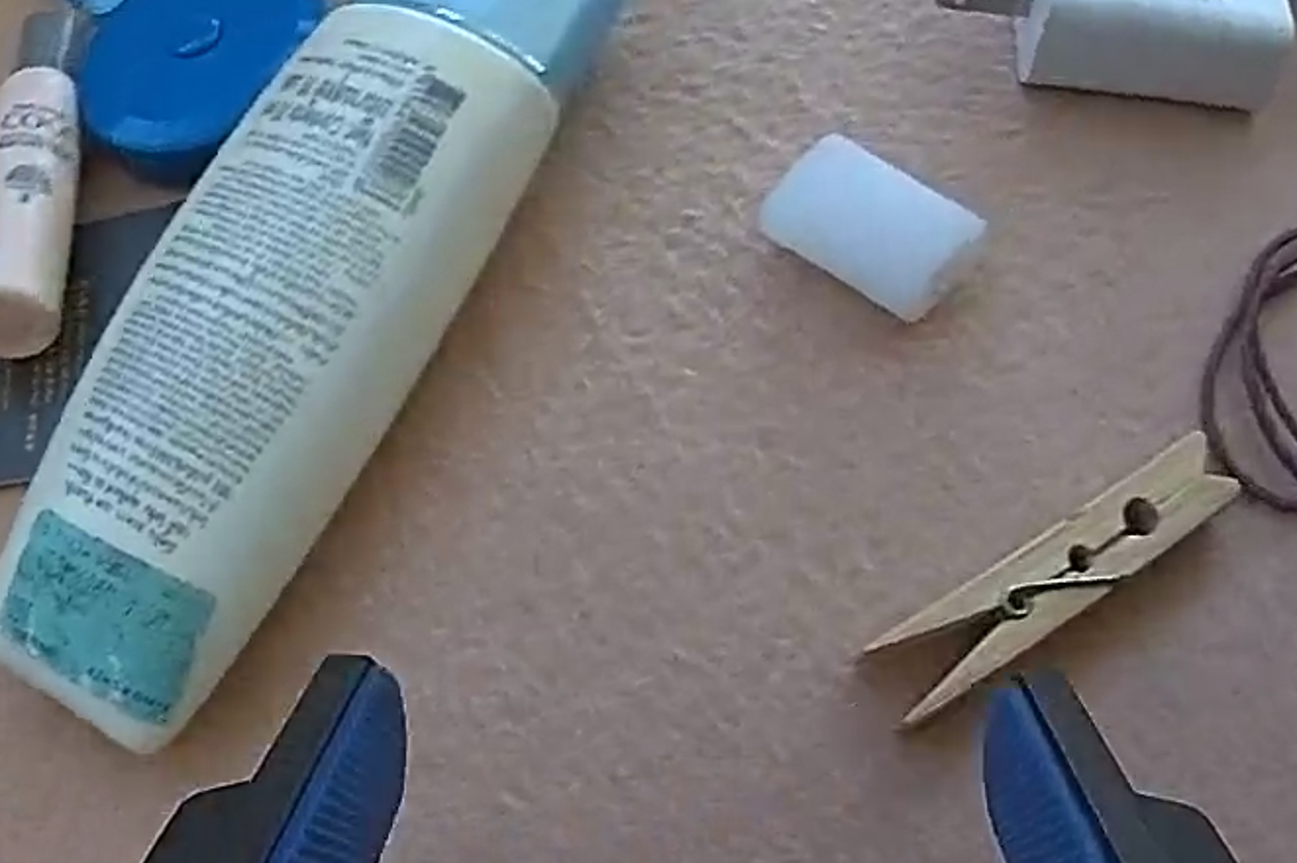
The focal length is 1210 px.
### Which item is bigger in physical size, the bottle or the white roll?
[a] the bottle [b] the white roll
a

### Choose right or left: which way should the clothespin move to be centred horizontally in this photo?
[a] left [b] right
a

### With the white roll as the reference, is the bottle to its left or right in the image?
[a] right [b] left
b

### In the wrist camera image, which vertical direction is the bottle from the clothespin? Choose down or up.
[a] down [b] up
b

